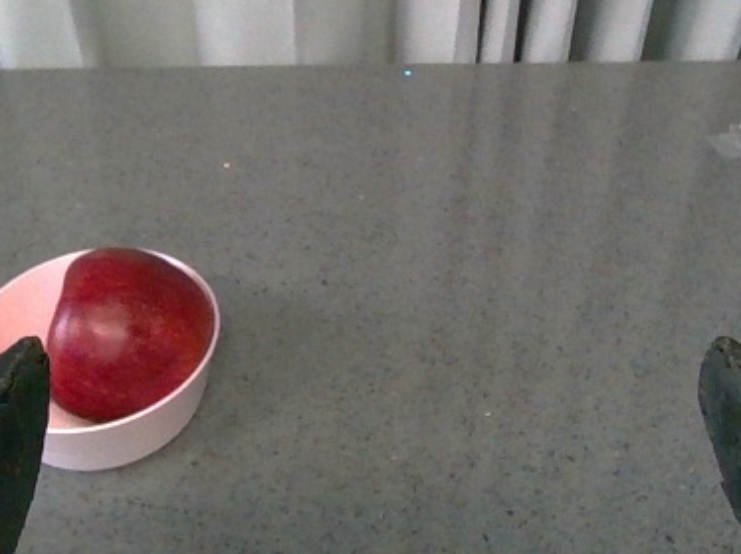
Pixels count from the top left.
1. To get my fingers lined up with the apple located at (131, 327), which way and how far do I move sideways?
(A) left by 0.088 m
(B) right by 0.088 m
A
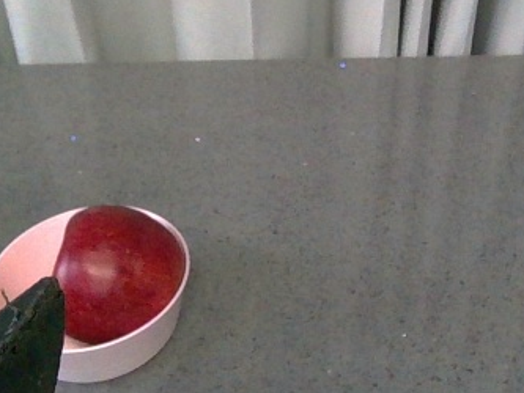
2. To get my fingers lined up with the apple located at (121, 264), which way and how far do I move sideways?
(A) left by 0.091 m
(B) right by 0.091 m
A
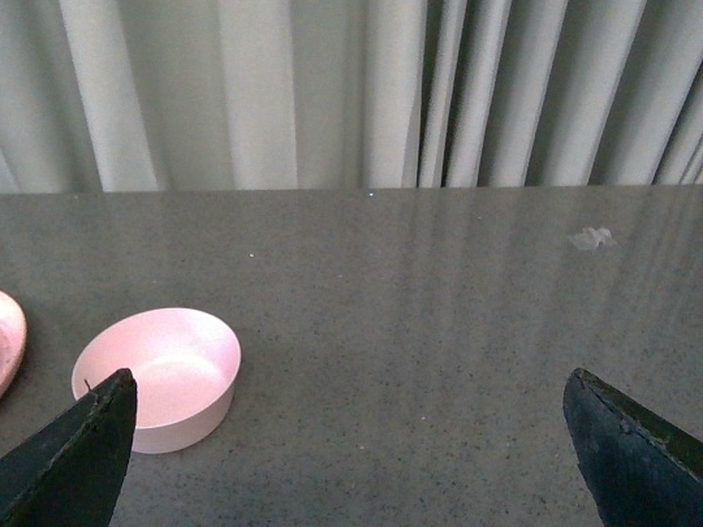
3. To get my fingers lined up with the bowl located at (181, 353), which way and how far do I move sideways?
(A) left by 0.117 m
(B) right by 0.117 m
A
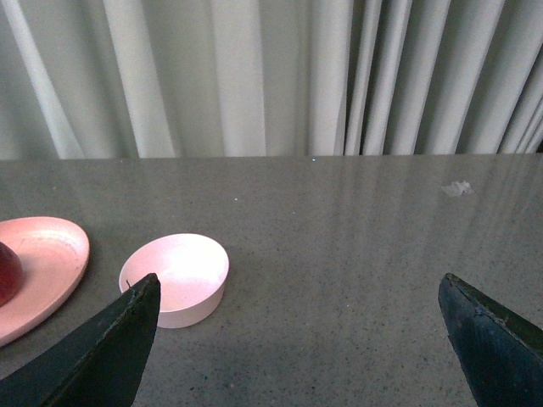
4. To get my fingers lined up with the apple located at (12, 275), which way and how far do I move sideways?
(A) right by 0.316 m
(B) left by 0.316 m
B
